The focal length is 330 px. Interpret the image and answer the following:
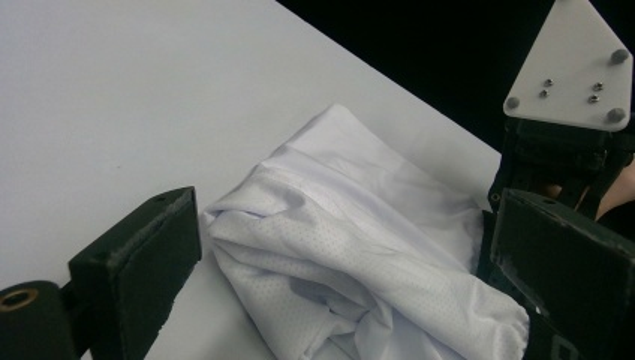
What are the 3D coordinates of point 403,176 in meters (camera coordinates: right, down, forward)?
(0.077, -0.004, 0.293)

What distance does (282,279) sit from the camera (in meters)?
0.148

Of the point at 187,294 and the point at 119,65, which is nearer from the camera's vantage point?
the point at 187,294

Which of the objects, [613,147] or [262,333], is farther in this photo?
[613,147]

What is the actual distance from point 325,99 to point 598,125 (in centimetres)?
22.4

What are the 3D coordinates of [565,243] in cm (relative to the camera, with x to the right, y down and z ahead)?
(5.2, 1.3, 6.8)

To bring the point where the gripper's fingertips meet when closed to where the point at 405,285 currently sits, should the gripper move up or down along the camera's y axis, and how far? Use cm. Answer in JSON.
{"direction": "down", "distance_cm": 3.7}

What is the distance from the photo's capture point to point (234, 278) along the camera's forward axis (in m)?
0.145

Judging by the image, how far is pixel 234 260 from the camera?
0.483ft

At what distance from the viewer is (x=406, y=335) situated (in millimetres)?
148

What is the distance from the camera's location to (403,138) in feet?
1.150

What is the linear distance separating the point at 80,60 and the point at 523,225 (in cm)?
26.5

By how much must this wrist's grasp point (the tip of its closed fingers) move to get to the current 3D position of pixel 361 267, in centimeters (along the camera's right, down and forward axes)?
(0.9, 2.9, 2.2)

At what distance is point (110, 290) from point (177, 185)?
13.2 centimetres

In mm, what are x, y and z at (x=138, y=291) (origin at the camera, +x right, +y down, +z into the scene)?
(-36, 22, 64)

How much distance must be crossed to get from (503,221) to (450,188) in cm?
24.2

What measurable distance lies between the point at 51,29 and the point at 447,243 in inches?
12.89

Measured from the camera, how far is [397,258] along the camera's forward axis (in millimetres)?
146

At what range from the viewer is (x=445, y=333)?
0.137 metres

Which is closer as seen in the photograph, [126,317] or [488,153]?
[126,317]

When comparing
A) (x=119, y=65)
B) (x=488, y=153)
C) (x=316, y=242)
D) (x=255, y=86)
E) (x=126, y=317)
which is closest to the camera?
(x=126, y=317)

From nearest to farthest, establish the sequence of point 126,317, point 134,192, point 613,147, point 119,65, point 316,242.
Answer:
point 126,317, point 316,242, point 134,192, point 613,147, point 119,65

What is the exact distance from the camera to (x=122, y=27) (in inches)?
10.45

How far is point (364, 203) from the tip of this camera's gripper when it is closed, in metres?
0.135

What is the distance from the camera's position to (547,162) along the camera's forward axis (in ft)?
0.680

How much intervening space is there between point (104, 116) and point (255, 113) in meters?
0.106

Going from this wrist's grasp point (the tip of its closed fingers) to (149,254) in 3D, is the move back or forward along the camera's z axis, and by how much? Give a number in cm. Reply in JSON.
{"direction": "back", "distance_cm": 4.6}
